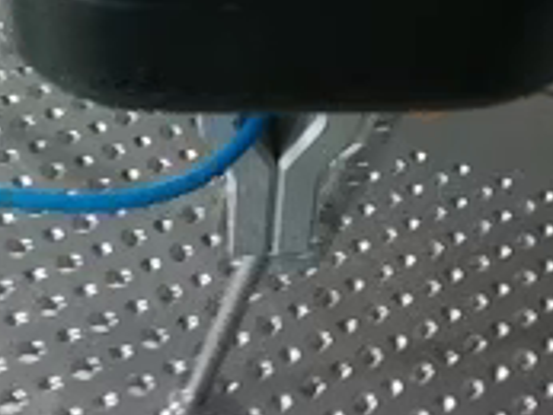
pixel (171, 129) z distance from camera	42 cm
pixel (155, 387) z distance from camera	34 cm
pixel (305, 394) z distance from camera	36 cm
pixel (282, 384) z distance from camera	36 cm
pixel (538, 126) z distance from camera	48 cm
